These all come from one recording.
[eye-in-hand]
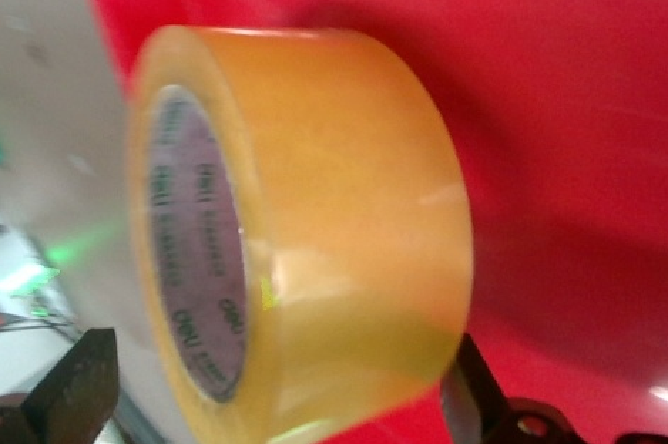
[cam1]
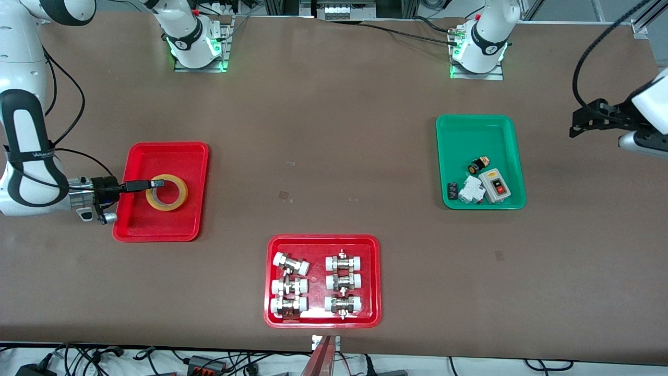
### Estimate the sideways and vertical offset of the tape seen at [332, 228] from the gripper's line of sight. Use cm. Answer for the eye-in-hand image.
1.2 cm right / 5.0 cm up

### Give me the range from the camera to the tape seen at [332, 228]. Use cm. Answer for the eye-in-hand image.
10.6 cm

